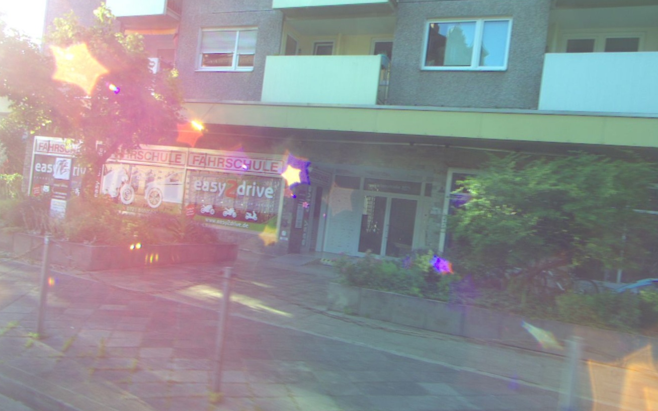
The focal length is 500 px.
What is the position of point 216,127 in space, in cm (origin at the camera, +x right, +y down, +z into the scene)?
(-328, -219, 1469)

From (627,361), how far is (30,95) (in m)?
12.4

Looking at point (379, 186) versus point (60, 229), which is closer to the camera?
point (60, 229)

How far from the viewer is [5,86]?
11554 millimetres

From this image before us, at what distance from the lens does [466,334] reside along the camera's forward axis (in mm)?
6583

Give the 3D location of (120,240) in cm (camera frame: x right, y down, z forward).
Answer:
(-388, 63, 935)

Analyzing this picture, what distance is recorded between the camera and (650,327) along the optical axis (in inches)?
237

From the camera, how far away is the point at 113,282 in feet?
26.1

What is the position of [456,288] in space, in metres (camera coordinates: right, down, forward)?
(1.83, 1.15, 7.06)

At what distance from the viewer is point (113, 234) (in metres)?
9.29

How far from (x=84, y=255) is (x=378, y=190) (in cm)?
1000

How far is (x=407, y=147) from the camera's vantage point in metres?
13.5

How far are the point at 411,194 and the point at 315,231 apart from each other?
13.2 feet

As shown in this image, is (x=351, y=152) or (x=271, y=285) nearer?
(x=271, y=285)

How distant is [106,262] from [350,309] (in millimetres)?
4575

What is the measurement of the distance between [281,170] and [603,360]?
35.1 feet

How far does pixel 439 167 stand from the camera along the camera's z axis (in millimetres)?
13013

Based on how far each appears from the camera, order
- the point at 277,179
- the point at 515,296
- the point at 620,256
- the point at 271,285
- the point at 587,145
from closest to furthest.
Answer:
the point at 620,256 < the point at 515,296 < the point at 271,285 < the point at 587,145 < the point at 277,179

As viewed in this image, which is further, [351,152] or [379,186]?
[379,186]

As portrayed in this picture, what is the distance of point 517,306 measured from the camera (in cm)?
654

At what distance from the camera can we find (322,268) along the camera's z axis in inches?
528

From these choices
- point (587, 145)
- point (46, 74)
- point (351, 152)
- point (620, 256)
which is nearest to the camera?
point (620, 256)

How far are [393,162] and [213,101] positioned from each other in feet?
21.0
